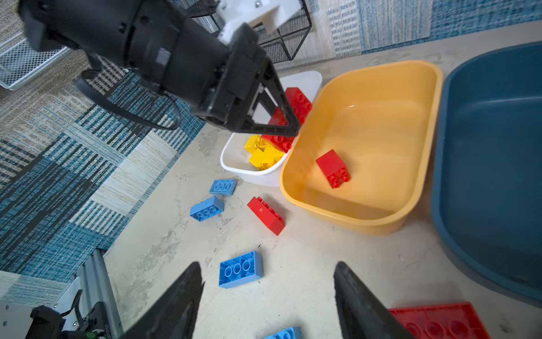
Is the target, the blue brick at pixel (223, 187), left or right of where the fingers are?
left

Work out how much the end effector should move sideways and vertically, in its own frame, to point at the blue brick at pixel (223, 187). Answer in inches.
left 4.0 in / down 5.3 in

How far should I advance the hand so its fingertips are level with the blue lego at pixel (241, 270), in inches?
4.9 in

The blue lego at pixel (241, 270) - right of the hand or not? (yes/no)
no

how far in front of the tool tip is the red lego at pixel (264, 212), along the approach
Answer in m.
0.177 m

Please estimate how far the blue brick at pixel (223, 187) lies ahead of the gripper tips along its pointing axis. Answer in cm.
29.3 cm

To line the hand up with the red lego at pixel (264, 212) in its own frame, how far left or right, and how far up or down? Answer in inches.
left 0.3 in / down 4.1 in

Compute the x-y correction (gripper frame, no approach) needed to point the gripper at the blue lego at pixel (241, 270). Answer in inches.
left 1.6 in / down 6.3 in

